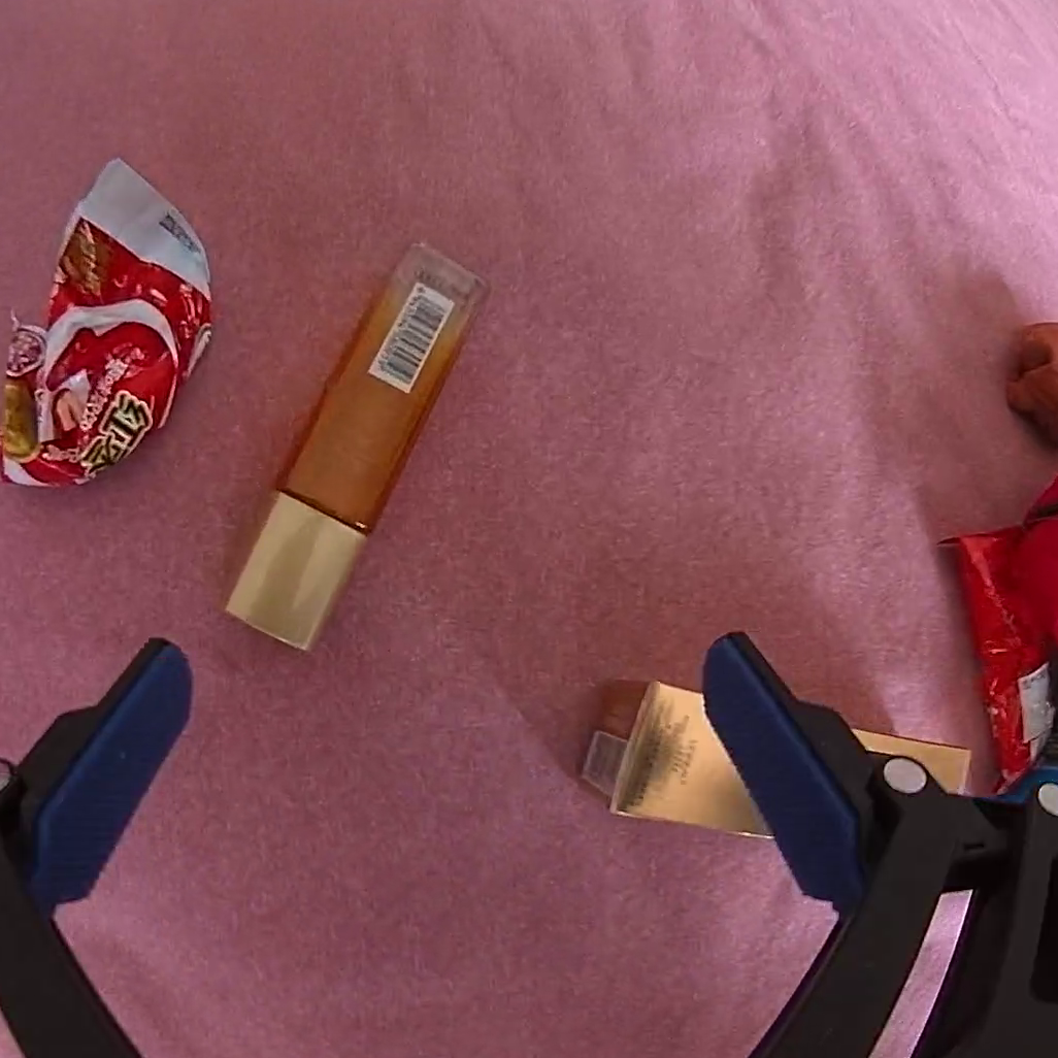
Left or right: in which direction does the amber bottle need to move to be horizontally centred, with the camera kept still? Right.
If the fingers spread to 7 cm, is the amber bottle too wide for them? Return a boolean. False
